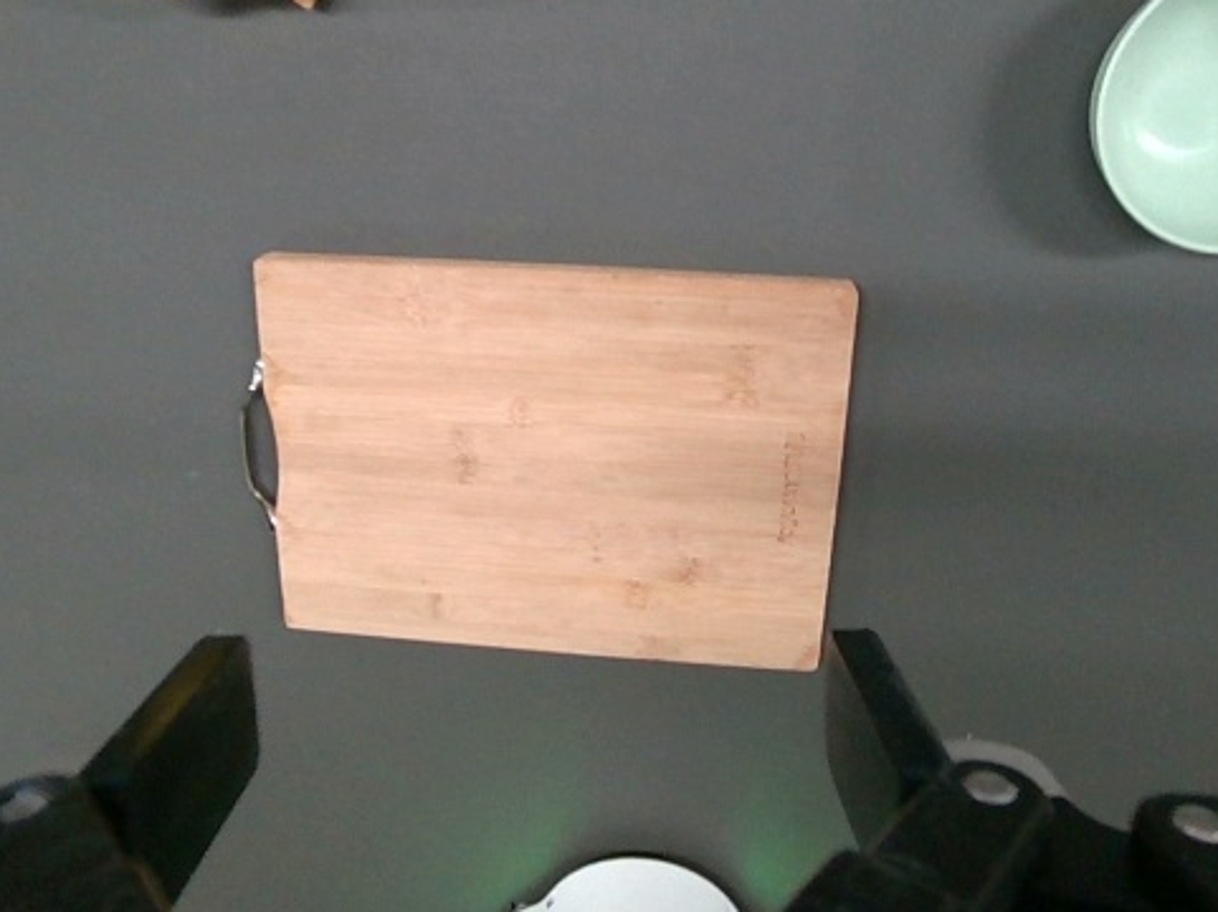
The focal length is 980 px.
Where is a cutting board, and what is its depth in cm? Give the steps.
Pixel: (548, 457)
Endpoints: (277, 446), (838, 476)
Apparent size = √((838 − 277)² + (476 − 446)²) = 562 px
Physical size ≈ 32.5 cm
Depth = focal length × physical size / apparent size = 980 × 32.5 / 562 = 56.7 cm
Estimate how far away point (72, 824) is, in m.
0.101
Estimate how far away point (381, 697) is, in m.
0.634
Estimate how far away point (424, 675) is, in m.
0.625
